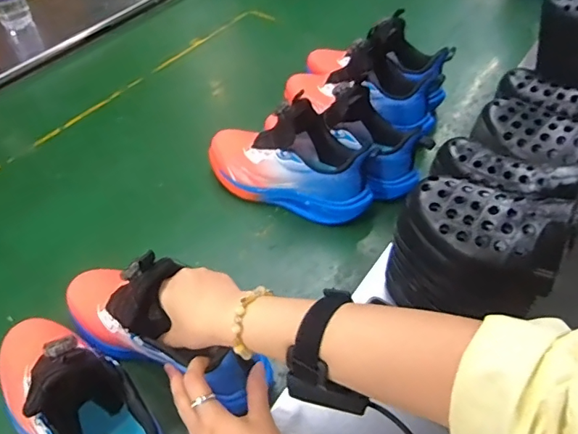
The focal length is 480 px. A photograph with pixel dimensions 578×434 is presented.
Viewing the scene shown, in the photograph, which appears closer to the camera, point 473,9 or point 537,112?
point 537,112

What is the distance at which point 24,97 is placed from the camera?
94.5 cm

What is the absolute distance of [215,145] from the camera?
0.732m

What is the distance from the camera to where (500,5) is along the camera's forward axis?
1257 mm

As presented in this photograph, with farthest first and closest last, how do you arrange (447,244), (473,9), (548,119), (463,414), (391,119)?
(473,9) → (391,119) → (548,119) → (447,244) → (463,414)

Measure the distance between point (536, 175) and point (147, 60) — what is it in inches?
35.18

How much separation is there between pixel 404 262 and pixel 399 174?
20.1 cm

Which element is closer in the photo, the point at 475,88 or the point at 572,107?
the point at 572,107

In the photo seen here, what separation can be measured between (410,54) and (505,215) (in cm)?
51.9

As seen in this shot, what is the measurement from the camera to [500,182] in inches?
19.27

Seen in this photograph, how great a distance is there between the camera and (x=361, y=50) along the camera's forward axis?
2.458 ft

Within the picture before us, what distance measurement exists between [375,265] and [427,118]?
308mm

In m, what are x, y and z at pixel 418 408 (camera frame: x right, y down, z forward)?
(0.091, 0.134, 0.334)

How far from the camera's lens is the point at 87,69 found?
103.1cm

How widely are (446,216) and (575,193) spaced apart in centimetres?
12.8

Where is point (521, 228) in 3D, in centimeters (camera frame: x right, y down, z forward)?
(20.3, 1.0, 42.2)

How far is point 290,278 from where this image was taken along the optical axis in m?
0.622

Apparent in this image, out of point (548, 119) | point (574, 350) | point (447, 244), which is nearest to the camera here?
point (574, 350)

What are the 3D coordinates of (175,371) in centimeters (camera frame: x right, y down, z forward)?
(-10.9, 14.9, 45.8)

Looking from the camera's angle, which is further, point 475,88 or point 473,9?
point 473,9

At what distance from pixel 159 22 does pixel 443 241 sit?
913mm

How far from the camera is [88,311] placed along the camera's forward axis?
0.529 metres

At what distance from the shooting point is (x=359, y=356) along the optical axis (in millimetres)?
347
